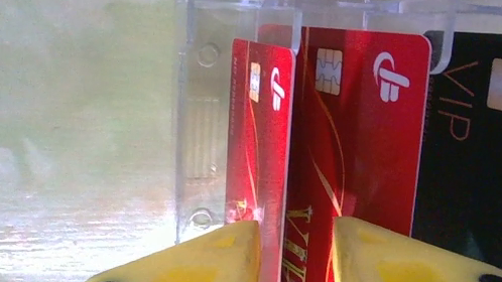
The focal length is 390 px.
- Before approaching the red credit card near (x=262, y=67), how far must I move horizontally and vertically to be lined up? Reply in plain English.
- To line the gripper up with the red credit card near (x=262, y=67), it should move 0.9 centimeters left and 3.1 centimeters up.
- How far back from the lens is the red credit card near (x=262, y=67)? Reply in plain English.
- The camera is separated from the red credit card near (x=262, y=67) by 10.7 centimeters.
